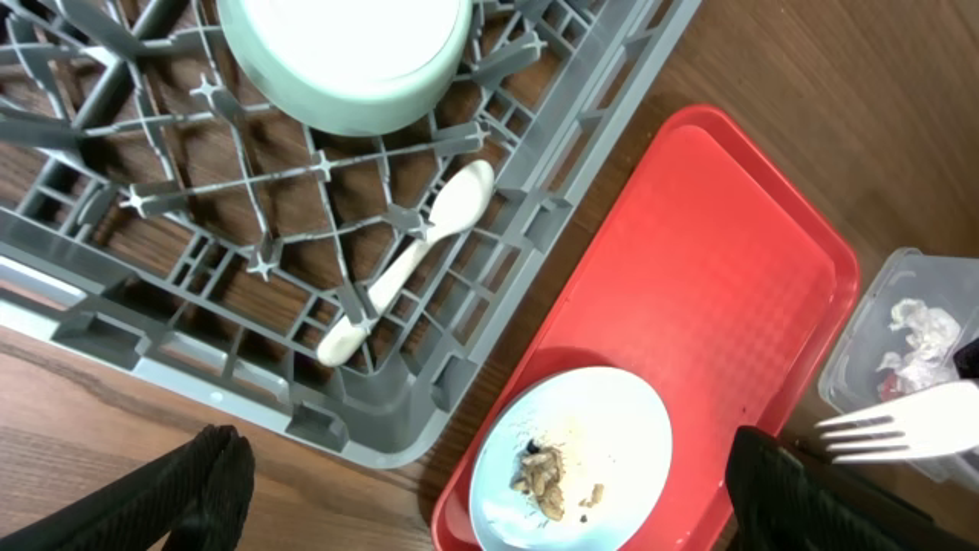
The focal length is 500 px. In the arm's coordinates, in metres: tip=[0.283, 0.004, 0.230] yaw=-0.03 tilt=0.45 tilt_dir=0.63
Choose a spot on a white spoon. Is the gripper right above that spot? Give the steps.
White spoon: pixel (461, 204)
Spot straight below the gripper: (353, 262)
Gap right in the picture ≈ 0.061 m
Gap up in the picture ≈ 0.038 m
Picture right, in the arm's axes = (cos(yaw), sin(yaw)) = (cos(-0.03), sin(-0.03)) = (1.000, -0.030)
Picture up, in the arm's axes = (-sin(yaw), cos(yaw)) = (0.030, 1.000)
Move = gap right × picture right + gap up × picture up = 0.061 × (1.000, -0.030) + 0.038 × (0.030, 1.000) = (0.062, 0.036) m
New position = tip + move = (0.283, 0.004) + (0.062, 0.036) = (0.345, 0.040) m
Distance to move = √(0.062² + 0.036²) = 0.072 m
Lined up (within 0.02 m)? 0.072 ≥ 0.02, so no
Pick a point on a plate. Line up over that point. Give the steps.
Plate: pixel (592, 410)
Spot straight below the gripper: (353, 262)
Gap right in the picture ≈ 0.183 m
Gap up in the picture ≈ -0.131 m
Picture right, in the arm's axes = (cos(yaw), sin(yaw)) = (cos(-0.03), sin(-0.03)) = (1.000, -0.030)
Picture up, in the arm's axes = (-sin(yaw), cos(yaw)) = (0.030, 1.000)
Move = gap right × picture right + gap up × picture up = 0.183 × (1.000, -0.030) + (-0.131) × (0.030, 1.000) = (0.179, -0.136) m
New position = tip + move = (0.283, 0.004) + (0.179, -0.136) = (0.462, -0.132) m
Distance to move = √(0.179² + (-0.136)²) = 0.225 m
Lined up to begin with (within 0.02 m)? 0.225 ≥ 0.02, so no
